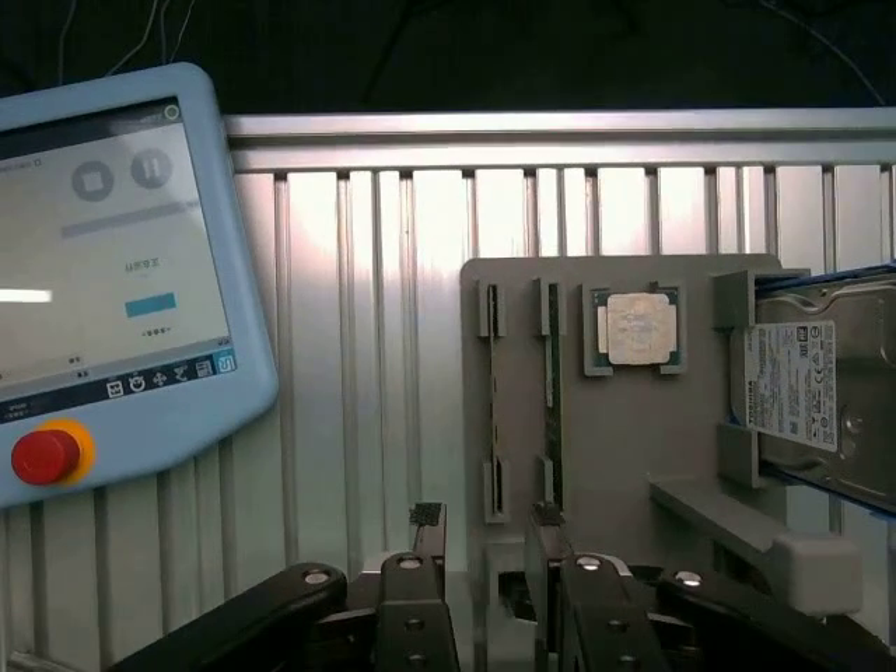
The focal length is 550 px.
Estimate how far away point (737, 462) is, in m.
0.331
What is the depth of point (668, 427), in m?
0.350
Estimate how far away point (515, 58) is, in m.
1.168
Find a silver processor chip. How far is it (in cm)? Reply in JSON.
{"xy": [636, 329], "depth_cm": 33.7}
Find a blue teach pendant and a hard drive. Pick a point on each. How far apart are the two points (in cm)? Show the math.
Blue teach pendant: at (112, 279), depth ≈ 31.8 cm
Hard drive: at (812, 392), depth ≈ 27.0 cm
Offset in the image plane ≈ 38.1 cm
Depth offset = 31.8 - 27.0 = 4.8 cm
Total distance = √(offset in the image plane² + depth offset²) = √(38.1² + 4.8²) = 38.4 cm
